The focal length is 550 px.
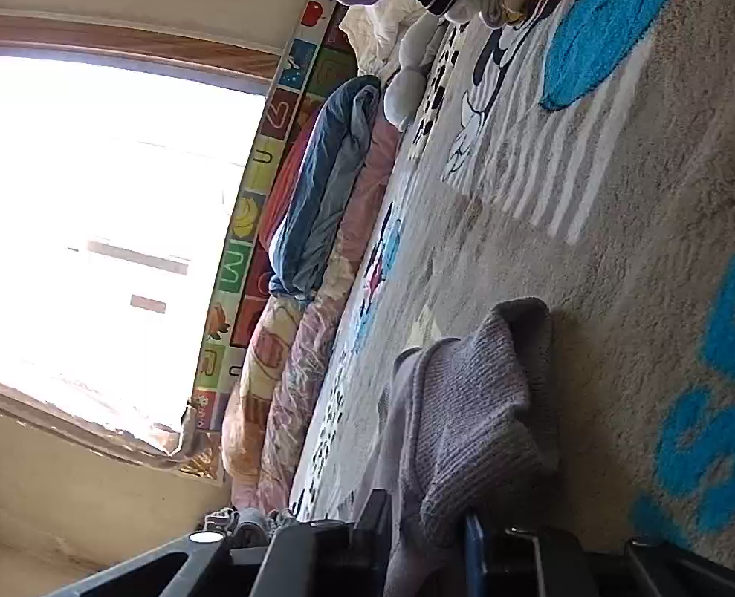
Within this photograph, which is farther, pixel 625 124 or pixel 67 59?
pixel 67 59

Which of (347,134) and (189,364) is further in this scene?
(189,364)

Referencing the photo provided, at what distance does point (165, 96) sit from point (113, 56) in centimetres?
26.1

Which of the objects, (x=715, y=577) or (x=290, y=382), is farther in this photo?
(x=290, y=382)

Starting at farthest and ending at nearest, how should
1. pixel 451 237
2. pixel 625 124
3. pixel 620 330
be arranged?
pixel 451 237 → pixel 625 124 → pixel 620 330

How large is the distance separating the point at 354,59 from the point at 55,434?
167.9 cm

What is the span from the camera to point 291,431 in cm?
140.6

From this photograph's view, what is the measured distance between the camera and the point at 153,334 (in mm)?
1933

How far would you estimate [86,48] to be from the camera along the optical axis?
5.377 ft

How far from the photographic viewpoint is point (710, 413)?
8.6 cm

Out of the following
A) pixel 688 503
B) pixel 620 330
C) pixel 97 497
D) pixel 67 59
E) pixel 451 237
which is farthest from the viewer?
pixel 97 497

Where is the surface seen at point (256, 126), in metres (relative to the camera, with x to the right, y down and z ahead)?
(-0.384, -0.593, 1.820)

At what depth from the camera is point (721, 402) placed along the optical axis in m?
0.084

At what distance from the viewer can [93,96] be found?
1.768m

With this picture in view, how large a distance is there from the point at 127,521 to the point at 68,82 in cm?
178.2

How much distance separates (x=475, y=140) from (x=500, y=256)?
17.7 centimetres

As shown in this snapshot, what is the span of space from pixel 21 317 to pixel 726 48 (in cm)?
232.5

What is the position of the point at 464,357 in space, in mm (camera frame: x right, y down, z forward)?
(26, 16, 145)

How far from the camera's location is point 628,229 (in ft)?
0.448

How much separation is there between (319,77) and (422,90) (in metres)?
0.772

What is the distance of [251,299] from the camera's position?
1.808 metres

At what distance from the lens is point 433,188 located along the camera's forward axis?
19.57 inches

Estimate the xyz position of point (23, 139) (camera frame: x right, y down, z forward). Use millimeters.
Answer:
(-1328, -652, 1781)
